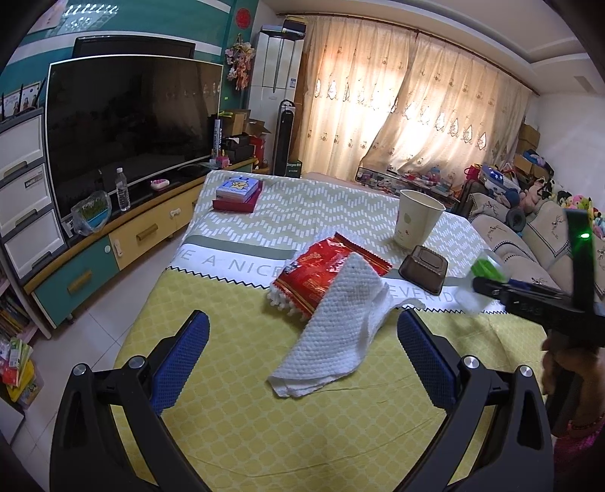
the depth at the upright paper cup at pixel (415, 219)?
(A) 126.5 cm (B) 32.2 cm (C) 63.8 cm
(B) 32.2 cm

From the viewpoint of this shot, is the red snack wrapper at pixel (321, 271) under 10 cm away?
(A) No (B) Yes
(A) No

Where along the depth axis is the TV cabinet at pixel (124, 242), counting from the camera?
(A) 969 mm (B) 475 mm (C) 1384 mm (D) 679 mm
(A) 969 mm

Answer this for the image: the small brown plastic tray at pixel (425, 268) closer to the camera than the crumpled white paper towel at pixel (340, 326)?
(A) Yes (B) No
(B) No

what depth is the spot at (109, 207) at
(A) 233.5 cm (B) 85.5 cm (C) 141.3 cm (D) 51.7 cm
(B) 85.5 cm

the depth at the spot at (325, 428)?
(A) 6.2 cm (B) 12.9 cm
(B) 12.9 cm

